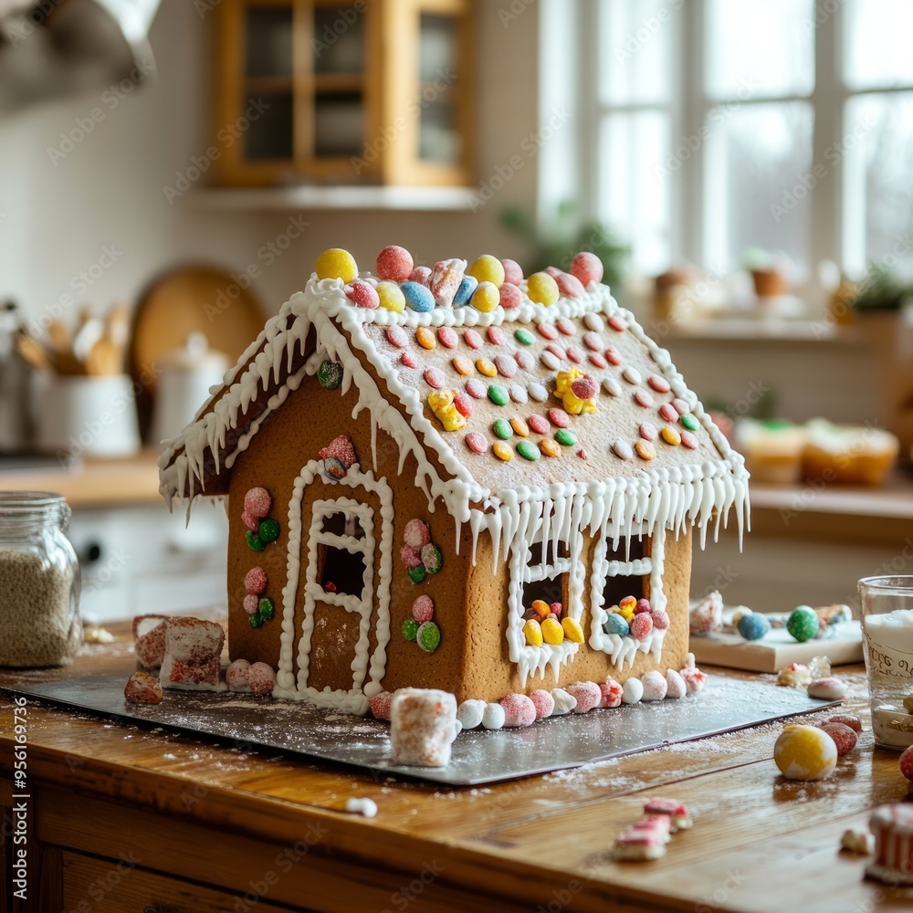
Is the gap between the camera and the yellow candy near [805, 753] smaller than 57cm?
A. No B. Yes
A
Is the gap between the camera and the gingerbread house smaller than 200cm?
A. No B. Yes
B
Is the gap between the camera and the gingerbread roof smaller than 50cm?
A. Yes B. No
B
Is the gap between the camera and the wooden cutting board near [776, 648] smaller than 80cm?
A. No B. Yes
A
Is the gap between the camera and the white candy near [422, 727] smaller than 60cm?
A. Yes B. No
B
